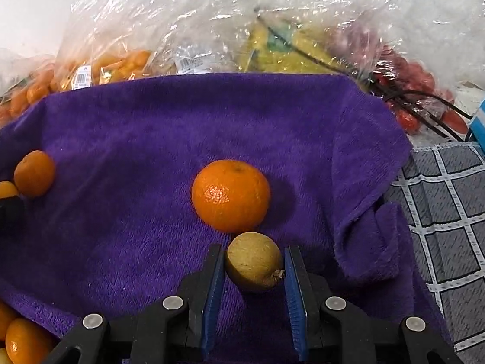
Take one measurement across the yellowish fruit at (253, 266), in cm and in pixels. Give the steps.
Real size: about 2.4 cm
Endpoints: (253, 286), (255, 232)
Size in pixels = sqrt((255 - 253)^2 + (286 - 232)^2) = 54 px
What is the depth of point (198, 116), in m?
0.217
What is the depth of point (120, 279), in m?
0.131
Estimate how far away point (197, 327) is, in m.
0.069
